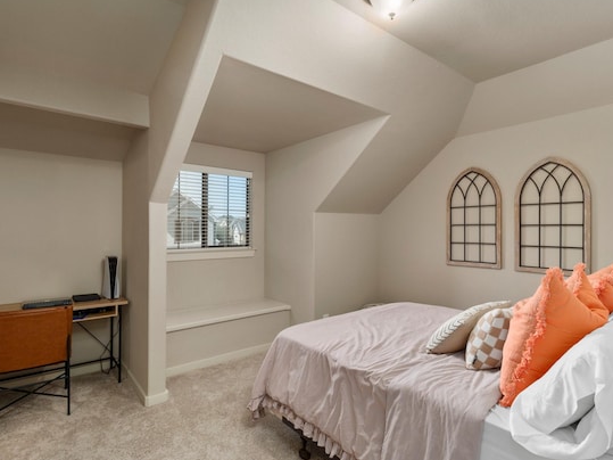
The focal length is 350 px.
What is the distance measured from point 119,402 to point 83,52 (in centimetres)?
250

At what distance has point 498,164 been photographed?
333cm

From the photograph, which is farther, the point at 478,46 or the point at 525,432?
the point at 478,46

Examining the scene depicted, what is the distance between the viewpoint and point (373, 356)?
6.07ft

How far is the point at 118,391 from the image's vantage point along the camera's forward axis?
9.78ft

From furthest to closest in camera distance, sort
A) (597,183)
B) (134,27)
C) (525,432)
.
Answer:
(597,183)
(134,27)
(525,432)

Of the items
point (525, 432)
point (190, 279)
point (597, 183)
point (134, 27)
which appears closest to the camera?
point (525, 432)

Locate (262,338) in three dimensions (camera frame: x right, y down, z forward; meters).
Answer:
(-0.47, 1.17, 3.85)

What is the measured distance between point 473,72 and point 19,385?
15.0 ft

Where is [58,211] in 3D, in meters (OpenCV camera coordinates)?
(-2.17, -0.17, 3.25)

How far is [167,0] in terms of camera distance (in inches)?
84.9

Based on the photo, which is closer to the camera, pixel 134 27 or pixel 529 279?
pixel 134 27

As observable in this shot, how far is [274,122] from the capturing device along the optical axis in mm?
3231

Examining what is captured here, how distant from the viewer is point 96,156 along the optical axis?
3381 mm

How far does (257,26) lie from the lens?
2.00m

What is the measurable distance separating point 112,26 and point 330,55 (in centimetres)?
137

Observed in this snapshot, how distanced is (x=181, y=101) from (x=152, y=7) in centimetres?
58

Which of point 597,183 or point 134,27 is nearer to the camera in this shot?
point 134,27

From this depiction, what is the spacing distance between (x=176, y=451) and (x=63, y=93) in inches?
96.0

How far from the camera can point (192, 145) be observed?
392cm

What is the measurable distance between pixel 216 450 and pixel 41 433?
3.94 ft

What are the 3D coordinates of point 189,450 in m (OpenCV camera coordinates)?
(-0.69, 1.30, 2.15)

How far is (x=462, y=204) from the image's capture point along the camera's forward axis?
363cm
